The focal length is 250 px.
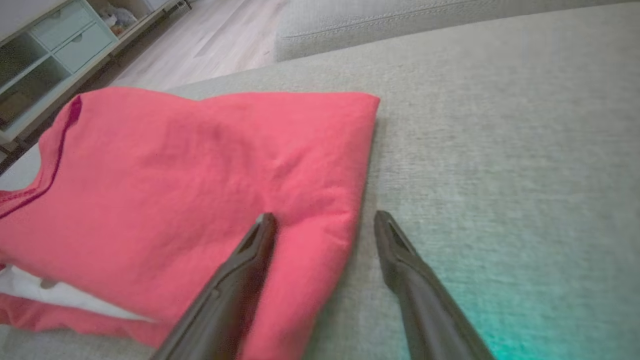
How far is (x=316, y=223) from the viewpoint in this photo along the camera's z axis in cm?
9.3

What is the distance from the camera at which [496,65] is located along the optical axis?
148 mm

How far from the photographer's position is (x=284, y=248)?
0.302ft

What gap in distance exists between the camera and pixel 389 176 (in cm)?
11.3

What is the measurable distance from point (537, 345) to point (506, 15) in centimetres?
37.4

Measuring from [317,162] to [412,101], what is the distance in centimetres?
7.8

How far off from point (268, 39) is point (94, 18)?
1.31 metres

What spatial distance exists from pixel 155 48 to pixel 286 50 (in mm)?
2112

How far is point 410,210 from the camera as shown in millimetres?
100

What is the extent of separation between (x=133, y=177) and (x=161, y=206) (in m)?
0.02

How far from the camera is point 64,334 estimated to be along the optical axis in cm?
11.4

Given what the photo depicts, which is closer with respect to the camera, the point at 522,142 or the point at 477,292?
the point at 477,292

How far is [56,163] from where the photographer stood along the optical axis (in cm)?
13.3

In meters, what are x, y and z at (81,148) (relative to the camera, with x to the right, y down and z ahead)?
(-0.128, -0.017, 0.129)

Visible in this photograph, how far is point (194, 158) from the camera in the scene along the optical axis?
0.11 m

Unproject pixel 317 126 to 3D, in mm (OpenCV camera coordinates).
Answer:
(-1, -24, 115)

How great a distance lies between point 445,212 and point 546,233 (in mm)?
32

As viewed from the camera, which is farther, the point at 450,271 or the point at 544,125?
the point at 544,125

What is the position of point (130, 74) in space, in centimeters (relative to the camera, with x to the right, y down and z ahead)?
(-130.6, -72.6, 171.9)

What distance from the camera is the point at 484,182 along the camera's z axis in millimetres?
99

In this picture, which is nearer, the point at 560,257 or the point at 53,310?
the point at 560,257
